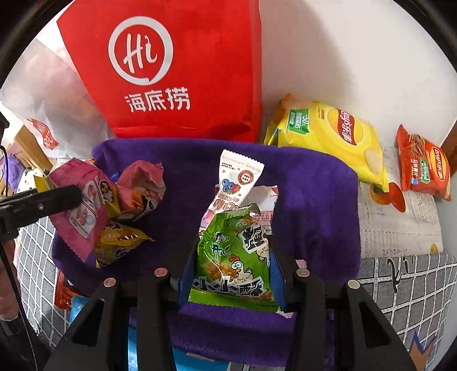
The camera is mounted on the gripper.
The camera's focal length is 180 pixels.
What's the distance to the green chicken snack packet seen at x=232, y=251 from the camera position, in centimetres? approx. 9.1 centimetres
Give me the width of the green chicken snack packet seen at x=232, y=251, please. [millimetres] approx. 42 millimetres
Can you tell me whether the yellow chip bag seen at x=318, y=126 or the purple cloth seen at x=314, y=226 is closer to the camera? the purple cloth
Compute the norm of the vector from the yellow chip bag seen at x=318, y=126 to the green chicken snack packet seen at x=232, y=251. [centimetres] approx. 18.4 centimetres
